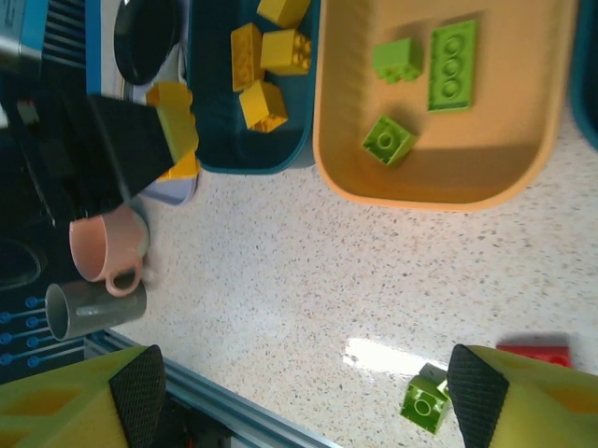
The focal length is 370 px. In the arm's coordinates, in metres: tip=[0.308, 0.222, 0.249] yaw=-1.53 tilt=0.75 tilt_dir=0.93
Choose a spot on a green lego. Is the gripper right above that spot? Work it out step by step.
Green lego: at (453, 41)
Spot straight below the gripper: (483, 266)
Gap right in the image: about -0.016 m
Gap up in the image: about 0.173 m
Image right, in the arm's axes = (cos(yaw), sin(yaw)) = (cos(-1.53), sin(-1.53)) = (0.041, -0.999)
Image up, in the arm's axes = (-sin(yaw), cos(yaw)) = (0.999, 0.041)
Move = gap right * image right + gap up * image up = -0.016 * (0.041, -0.999) + 0.173 * (0.999, 0.041) = (0.172, 0.023) m
Goal = tip + move = (0.308, 0.222) + (0.172, 0.023) = (0.480, 0.245) m
Length of the move = sqrt(0.172^2 + 0.023^2) = 0.174 m
Lined up (within 0.02 m)? 0.174 >= 0.02, so no
